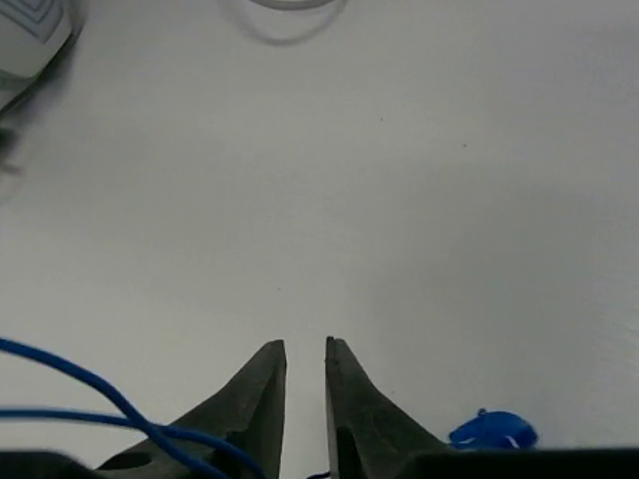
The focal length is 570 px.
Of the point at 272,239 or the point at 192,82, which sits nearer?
the point at 272,239

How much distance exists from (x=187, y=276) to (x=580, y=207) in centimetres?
16.9

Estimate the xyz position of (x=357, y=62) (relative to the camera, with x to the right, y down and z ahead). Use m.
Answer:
(0.017, -0.077, 0.255)

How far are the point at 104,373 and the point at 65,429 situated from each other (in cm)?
3.5

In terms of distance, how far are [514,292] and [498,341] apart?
0.017 m

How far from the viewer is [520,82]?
211 millimetres

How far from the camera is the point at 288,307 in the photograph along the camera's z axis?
0.752 ft

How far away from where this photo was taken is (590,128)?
0.628 feet

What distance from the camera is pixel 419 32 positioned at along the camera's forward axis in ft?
0.797

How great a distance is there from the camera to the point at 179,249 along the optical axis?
0.897 feet

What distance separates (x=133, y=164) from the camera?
0.314 m

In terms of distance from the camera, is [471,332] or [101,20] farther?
[101,20]

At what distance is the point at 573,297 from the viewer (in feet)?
0.575

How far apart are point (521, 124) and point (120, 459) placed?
0.178m

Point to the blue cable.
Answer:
(35, 357)

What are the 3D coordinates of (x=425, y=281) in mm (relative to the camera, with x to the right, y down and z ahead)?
(38, 15, 203)

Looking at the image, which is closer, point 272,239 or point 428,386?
point 428,386

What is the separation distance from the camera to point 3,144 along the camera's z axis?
398mm
